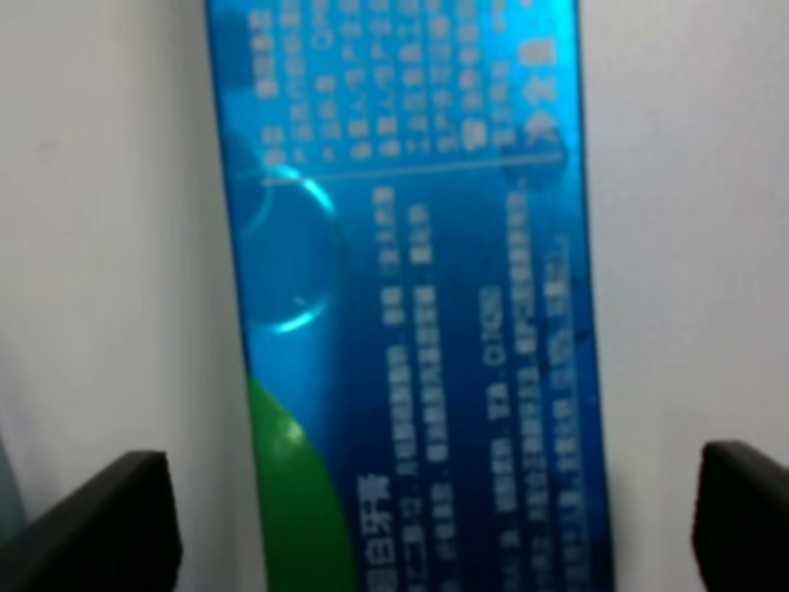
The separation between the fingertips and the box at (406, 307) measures 4.8 cm.
